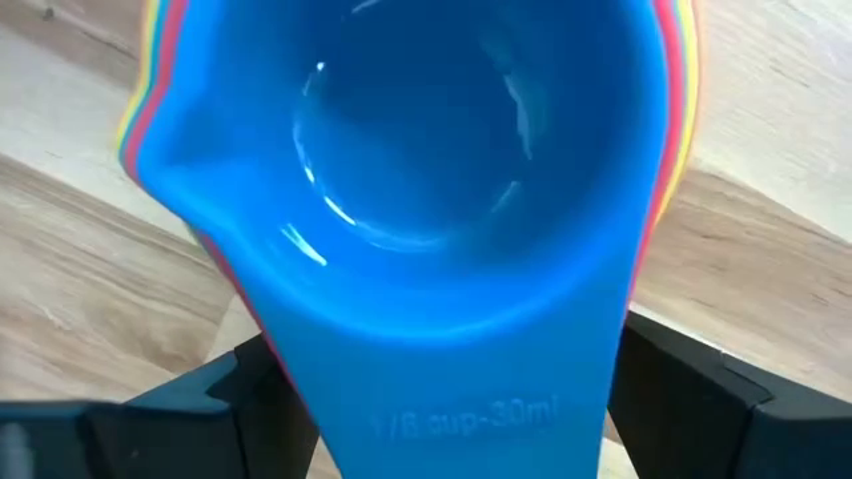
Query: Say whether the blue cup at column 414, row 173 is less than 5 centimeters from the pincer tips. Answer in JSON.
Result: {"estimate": true}
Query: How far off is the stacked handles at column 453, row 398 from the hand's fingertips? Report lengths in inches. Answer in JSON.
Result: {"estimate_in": 1.9}
